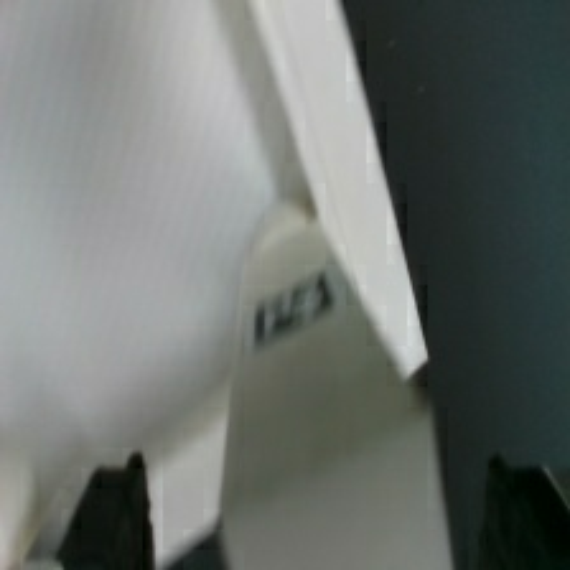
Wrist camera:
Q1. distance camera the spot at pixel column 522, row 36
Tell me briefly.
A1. 0.181 metres.

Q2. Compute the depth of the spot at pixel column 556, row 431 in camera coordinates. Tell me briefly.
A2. I'd estimate 0.223 metres.

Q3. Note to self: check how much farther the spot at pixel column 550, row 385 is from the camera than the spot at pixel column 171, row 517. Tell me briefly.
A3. Roughly 0.031 metres.

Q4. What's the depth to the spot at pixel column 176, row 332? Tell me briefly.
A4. That's 0.196 metres.

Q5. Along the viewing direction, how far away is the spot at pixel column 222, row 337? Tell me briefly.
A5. Approximately 0.197 metres.

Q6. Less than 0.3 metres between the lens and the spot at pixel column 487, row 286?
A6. Yes.

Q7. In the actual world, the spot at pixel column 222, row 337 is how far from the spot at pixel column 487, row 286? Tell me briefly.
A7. roughly 0.134 metres

